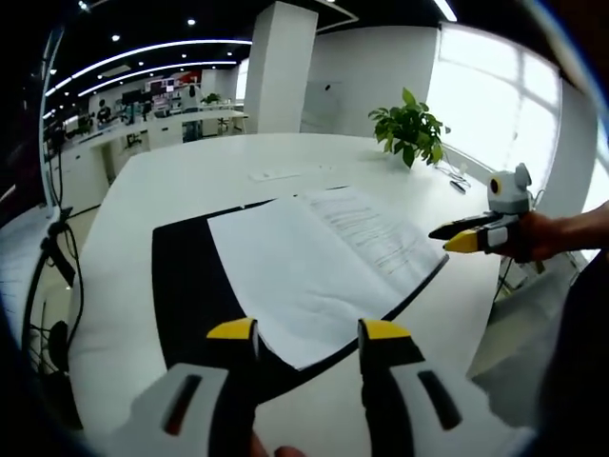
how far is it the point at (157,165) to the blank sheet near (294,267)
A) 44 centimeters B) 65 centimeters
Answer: B
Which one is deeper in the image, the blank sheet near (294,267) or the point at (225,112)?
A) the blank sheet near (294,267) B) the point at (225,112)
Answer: B
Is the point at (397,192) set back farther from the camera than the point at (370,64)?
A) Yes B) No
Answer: B
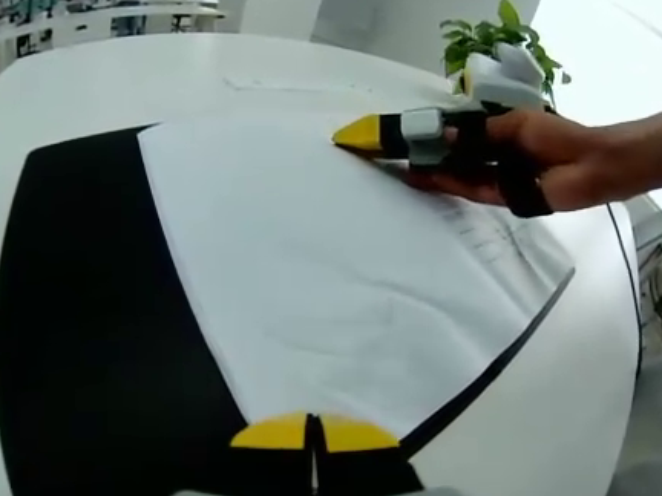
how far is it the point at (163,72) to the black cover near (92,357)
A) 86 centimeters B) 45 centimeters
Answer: B
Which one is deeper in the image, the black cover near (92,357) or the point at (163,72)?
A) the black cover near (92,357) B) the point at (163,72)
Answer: B
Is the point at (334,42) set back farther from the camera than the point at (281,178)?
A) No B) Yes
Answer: B
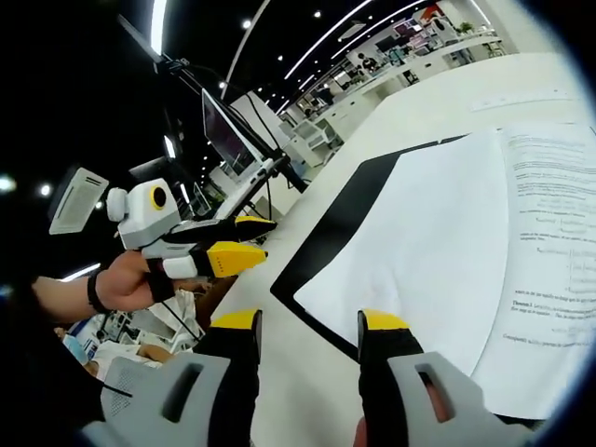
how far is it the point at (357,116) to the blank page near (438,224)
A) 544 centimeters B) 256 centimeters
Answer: B
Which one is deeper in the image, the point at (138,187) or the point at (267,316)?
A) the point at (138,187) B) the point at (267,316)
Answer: B
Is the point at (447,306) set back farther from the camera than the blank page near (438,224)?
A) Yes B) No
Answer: B
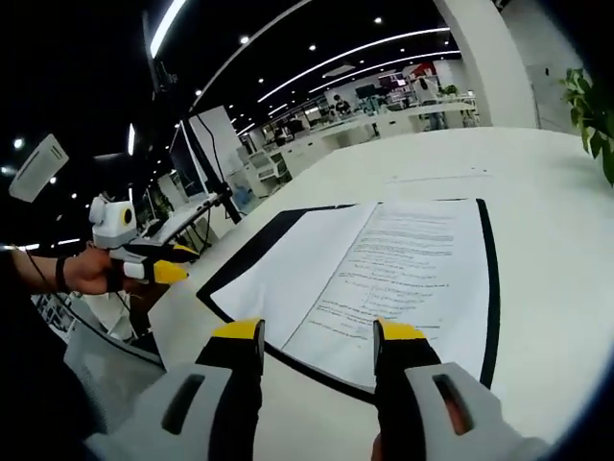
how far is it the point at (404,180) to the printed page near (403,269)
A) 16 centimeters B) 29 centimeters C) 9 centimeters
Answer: B
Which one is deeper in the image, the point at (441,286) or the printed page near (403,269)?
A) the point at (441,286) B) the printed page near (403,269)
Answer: B
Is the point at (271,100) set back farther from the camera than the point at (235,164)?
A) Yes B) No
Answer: A
